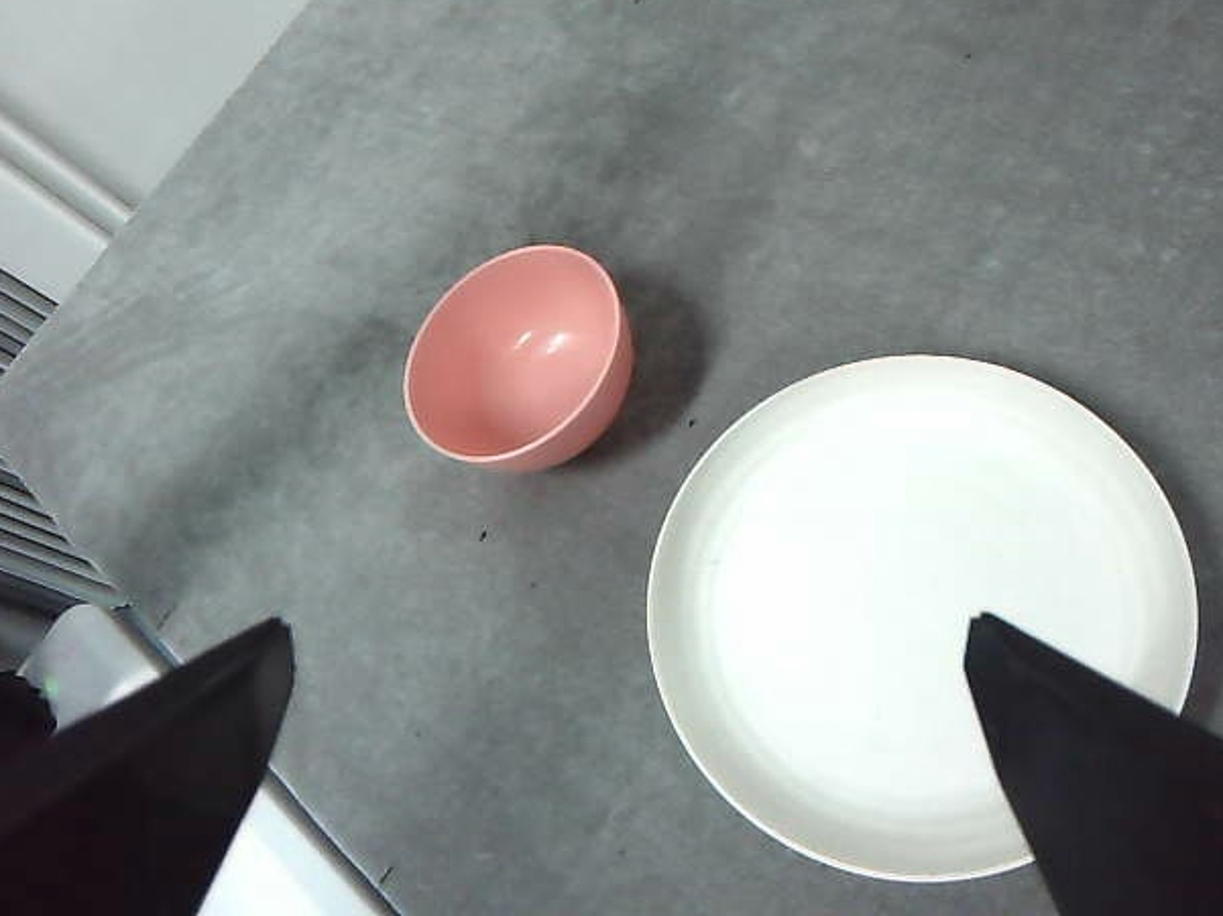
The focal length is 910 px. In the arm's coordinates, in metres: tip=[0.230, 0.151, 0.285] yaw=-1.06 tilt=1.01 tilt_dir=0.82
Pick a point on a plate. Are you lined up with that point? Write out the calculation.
Plate: at (922, 613)
Where the gripper would land if lowered vertically: (943, 868)
Offset right in the image ≈ 0.007 m, after correcting for the viewing angle (in raw pixels, the point is left of the landing spot)
Offset up in the image ≈ 0.091 m
Image right, in the arm's axes = (cos(yaw), sin(yaw)) = (cos(-1.06), sin(-1.06)) = (0.489, -0.872)
Image up, in the arm's axes = (-sin(yaw), cos(yaw)) = (0.872, 0.489)
Move = offset right × image right + offset up × image up = 0.007 × (0.489, -0.872) + 0.091 × (0.872, 0.489) = (0.083, 0.038) m
Goal = tip + move = (0.230, 0.151) + (0.083, 0.038) = (0.313, 0.189) m
Distance to move = √(0.083² + 0.038²) = 0.091 m
Lined up (within 0.02 m)? 0.091 ≥ 0.02, so no
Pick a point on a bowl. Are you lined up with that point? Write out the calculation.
Bowl: at (521, 357)
Where the gripper would land if lowered vertically: (943, 868)
Offset right in the image ≈ -0.173 m
Offset up in the image ≈ 0.255 m
Image right, in the arm's axes = (cos(yaw), sin(yaw)) = (cos(-1.06), sin(-1.06)) = (0.489, -0.872)
Image up, in the arm's axes = (-sin(yaw), cos(yaw)) = (0.872, 0.489)
Move = offset right × image right + offset up × image up = -0.173 × (0.489, -0.872) + 0.255 × (0.872, 0.489) = (0.138, 0.276) m
Goal = tip + move = (0.230, 0.151) + (0.138, 0.276) = (0.368, 0.427) m
Distance to move = √(0.138² + 0.276²) = 0.309 m
Lined up (within 0.02 m)? 0.309 ≥ 0.02, so no
